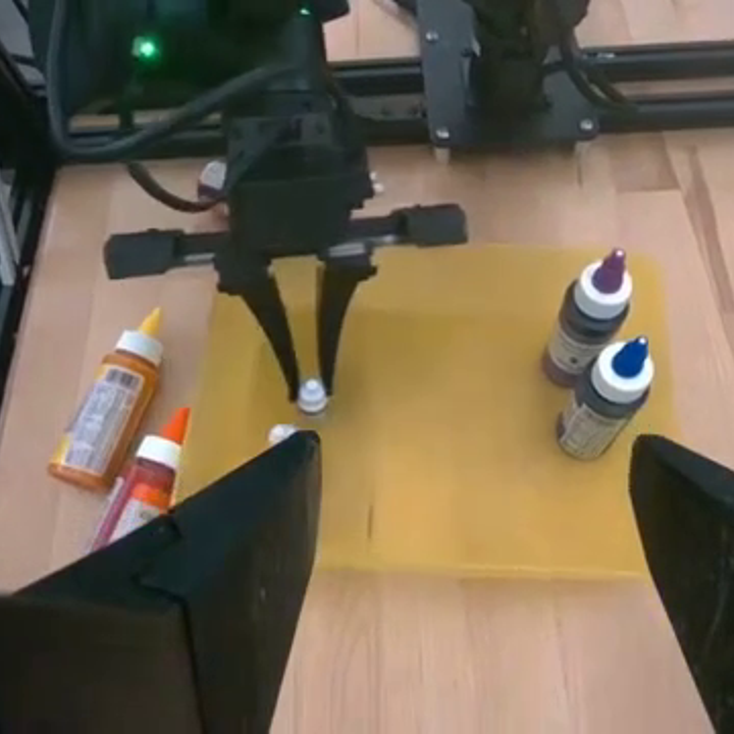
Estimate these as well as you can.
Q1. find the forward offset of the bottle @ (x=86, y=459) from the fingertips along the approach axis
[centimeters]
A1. 23.0 centimeters

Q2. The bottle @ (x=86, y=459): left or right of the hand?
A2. left

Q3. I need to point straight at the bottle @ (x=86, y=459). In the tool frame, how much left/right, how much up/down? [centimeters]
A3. 19.6 centimeters to the left, then 12.4 centimeters down

